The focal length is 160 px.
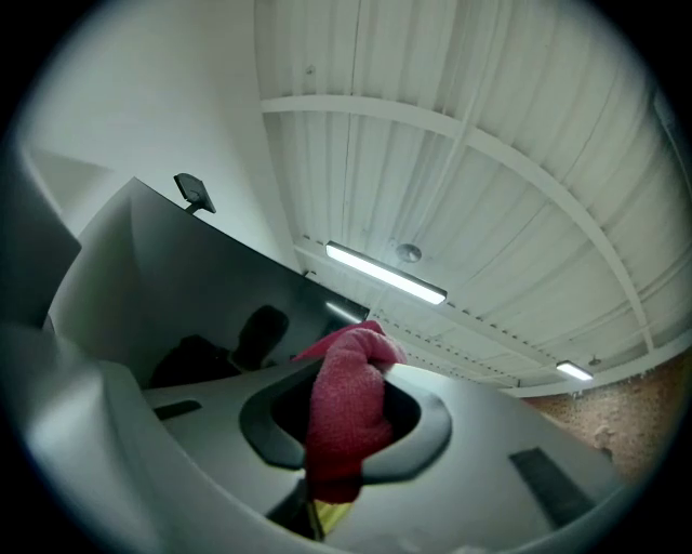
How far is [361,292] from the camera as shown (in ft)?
8.838

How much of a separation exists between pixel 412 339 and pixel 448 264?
220.4 cm

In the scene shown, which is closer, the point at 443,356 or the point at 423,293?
the point at 423,293

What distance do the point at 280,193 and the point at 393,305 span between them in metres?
2.222

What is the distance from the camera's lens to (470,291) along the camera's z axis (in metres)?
1.511

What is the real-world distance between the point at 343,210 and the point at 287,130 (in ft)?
3.007

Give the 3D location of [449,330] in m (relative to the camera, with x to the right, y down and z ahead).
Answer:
(1.651, 0.864, 2.284)

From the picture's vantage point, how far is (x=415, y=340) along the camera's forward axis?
10.080 ft

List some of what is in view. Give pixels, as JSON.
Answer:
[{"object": "cloth", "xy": [346, 417]}]

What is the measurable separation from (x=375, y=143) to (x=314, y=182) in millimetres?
723

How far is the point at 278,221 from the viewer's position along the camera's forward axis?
1.790 metres

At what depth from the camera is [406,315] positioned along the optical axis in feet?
8.524

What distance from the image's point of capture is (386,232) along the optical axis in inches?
59.95

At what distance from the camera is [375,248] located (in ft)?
5.803

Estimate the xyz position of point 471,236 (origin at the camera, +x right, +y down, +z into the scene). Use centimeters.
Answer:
(100.8, -31.7, 109.9)

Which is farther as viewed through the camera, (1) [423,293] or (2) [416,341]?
(2) [416,341]

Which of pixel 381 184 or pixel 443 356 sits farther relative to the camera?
pixel 443 356

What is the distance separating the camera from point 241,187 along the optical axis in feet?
3.792
